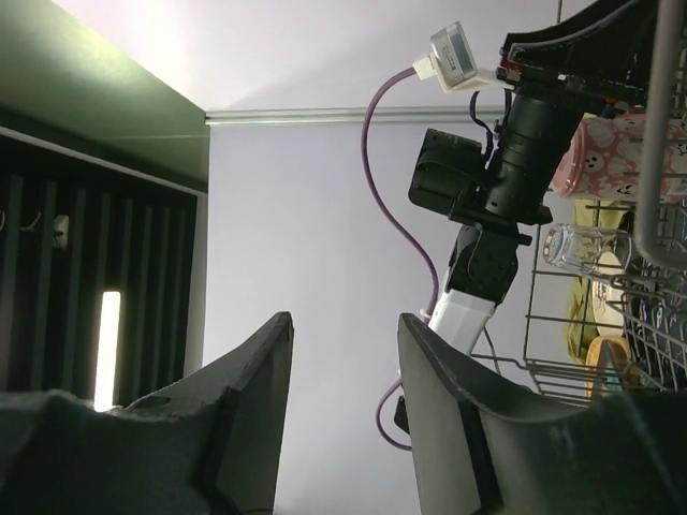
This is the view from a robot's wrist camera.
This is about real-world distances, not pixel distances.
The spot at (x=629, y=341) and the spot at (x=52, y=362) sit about 221 cm from each other.
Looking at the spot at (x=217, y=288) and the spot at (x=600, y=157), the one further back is the spot at (x=217, y=288).
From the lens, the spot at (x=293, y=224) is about 106 cm away.
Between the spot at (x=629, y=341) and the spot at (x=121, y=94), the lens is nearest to the spot at (x=629, y=341).
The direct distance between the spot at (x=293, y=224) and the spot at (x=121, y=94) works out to 70 cm.
